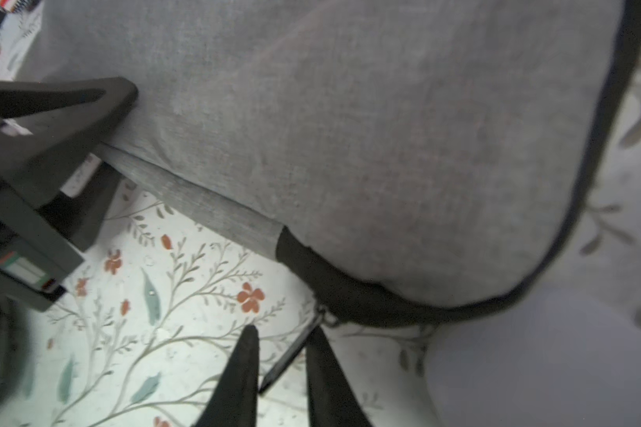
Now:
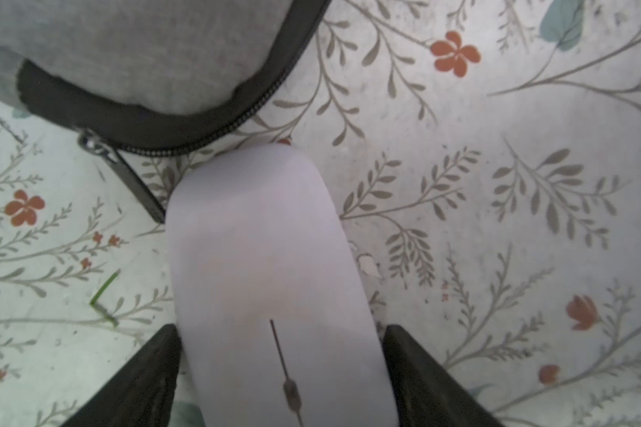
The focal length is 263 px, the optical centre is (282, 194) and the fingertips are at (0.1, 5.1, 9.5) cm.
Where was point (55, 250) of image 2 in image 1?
[274, 337]
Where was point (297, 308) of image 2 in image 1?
out of view
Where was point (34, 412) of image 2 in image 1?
out of view
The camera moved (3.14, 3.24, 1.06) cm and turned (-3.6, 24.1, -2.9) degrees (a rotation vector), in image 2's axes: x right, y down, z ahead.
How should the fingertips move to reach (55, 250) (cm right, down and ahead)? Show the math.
Match in image 1: (274, 337)
Lens distortion: small
With the camera's turn undone = (274, 337) rotated by (3.6, -24.1, 2.9) degrees = (149, 327)
Disparity in x = 149 - 55 = 94 px
Pixels from centre = 149 - 282 = -133 px
Depth = (focal length * move right - pixels from centre * move ahead) / disparity = (263 * 3.14 - (-133) * 1.06) / 94 = (825.82 - (-140.98)) / 94 = 966.8 / 94 = 10.3 cm
Right of the camera = (x - centre x) * depth / focal length = (55 - 282) * 10.3 / 263 = -8.9 cm
Down from the camera = (y - centre y) * depth / focal length = (250 - 194) * 10.3 / 263 = 2.2 cm
Offset = (right, down, depth) - fingertips = (-8.9, 2.2, 10.3) - (0.1, 5.1, 9.5) = (-9.0, -2.9, 0.8) cm
Between the fingers? no
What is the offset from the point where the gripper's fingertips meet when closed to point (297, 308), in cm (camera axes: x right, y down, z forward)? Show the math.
Match in image 1: out of view, so can't triangulate
Estimated depth ~ 8.3 cm
Right of the camera ~ 0.5 cm
Down from the camera ~ 3.4 cm
Offset = (right, down, depth) - fingertips = (0.5, 3.4, 8.3) - (0.1, 5.1, 9.5) = (0.4, -1.7, -1.2) cm
Between the fingers? no
